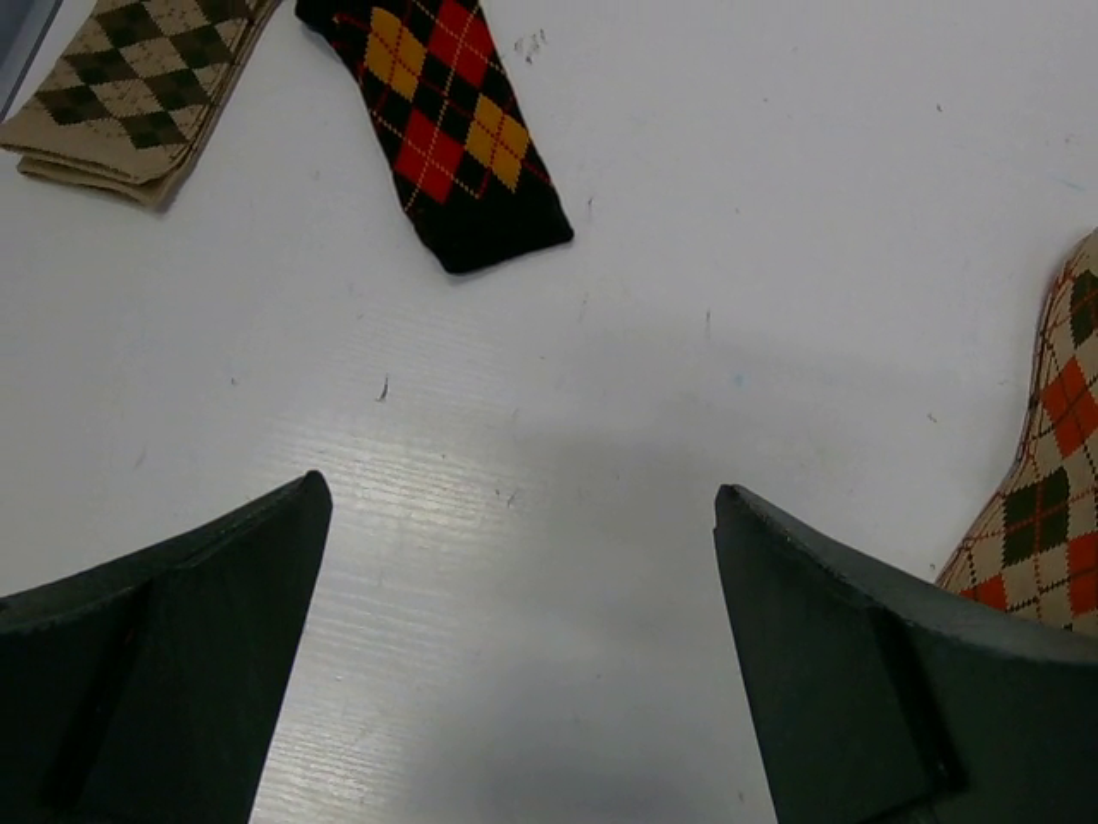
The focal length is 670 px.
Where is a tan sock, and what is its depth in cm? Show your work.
Location: (124, 112)
Edge pixels: (68, 45), (215, 119)
Span in the image = √((215 - 68)² + (119 - 45)²) = 165 px
True span ≈ 8.2 cm
Depth = focal length × true span / span in the image = 670 × 8.2 / 165 = 33.3 cm
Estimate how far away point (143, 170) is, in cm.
32.0
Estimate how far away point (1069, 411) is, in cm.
34.2
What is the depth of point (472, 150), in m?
0.346
